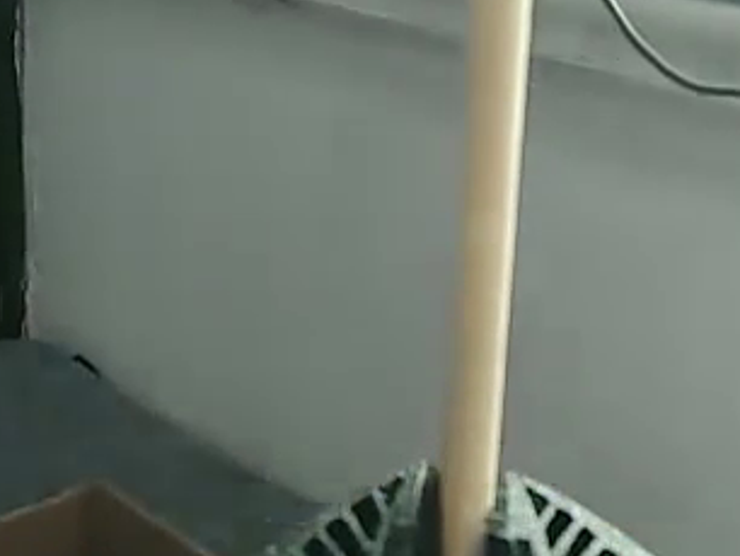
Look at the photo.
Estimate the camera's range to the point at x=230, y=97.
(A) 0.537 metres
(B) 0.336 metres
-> A
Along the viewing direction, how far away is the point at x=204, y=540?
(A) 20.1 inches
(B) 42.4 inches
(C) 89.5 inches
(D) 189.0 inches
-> A
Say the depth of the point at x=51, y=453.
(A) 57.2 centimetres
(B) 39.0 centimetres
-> A
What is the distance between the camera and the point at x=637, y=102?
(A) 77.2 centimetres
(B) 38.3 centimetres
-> B
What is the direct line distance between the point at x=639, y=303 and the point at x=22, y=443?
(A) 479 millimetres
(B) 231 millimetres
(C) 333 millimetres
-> C
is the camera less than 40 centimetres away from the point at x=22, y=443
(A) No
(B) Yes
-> A
